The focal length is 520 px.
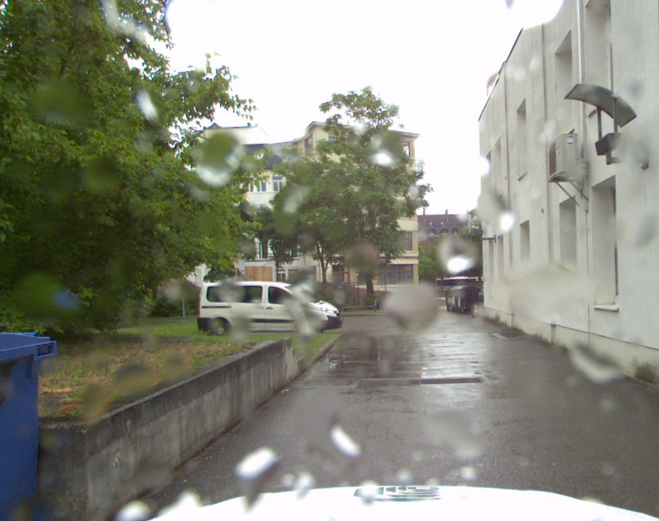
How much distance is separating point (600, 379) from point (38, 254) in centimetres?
851

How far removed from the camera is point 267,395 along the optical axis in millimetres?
7452

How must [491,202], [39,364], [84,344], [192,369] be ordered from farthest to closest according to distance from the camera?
[491,202] → [84,344] → [192,369] → [39,364]

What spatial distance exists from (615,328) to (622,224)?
1.78 m

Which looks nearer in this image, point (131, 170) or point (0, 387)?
point (0, 387)

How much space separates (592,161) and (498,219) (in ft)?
31.0

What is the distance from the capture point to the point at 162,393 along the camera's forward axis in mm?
4371

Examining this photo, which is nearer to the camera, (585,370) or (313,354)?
(585,370)

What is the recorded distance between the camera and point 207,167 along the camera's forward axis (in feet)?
31.2

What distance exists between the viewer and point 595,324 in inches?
369

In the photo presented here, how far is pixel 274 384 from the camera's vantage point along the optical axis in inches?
313

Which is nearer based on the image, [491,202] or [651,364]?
[651,364]

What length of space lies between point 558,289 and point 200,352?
8512 millimetres

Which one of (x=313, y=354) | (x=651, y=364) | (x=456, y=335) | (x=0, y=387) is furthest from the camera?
(x=456, y=335)

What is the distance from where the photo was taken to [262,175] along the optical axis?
809cm

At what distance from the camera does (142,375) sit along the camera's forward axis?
5.08 metres

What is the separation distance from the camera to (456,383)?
8.11 meters

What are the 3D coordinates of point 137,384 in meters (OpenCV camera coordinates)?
(-1.62, 1.06, 4.64)

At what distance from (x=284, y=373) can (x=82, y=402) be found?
180 inches

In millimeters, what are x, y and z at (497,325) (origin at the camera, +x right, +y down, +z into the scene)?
(6099, 2299, 17997)

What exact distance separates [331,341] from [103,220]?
8602mm

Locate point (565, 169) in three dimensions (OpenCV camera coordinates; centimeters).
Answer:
(460, -174, 969)

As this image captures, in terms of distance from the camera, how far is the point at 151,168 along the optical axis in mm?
8459
